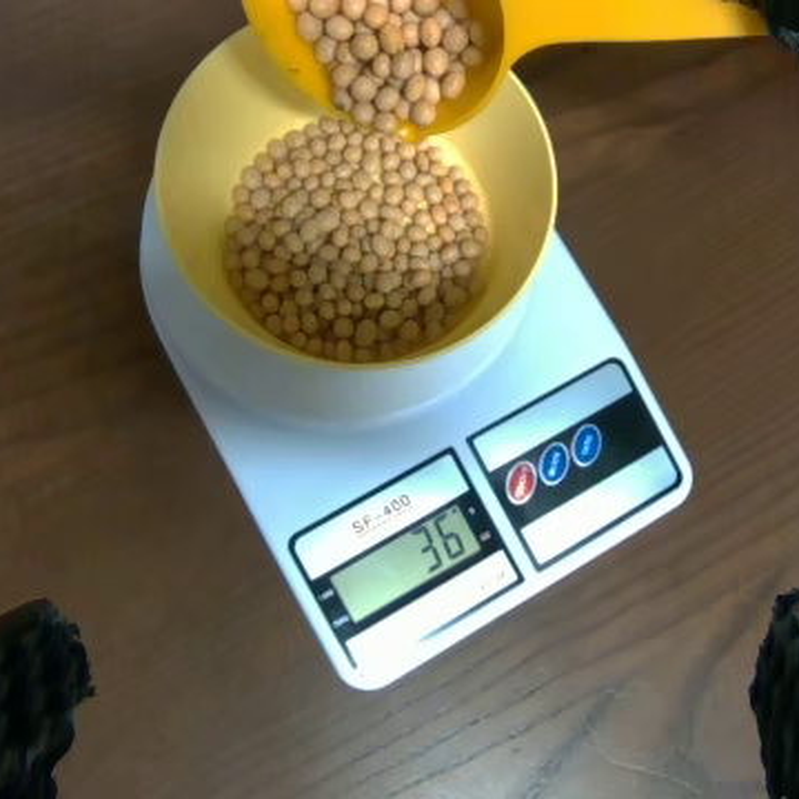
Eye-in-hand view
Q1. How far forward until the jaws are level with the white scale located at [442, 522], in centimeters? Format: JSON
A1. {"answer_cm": 14.2}

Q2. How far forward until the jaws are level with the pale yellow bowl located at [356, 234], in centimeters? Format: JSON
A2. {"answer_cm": 17.7}

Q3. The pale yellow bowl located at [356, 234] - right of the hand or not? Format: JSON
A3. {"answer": false}

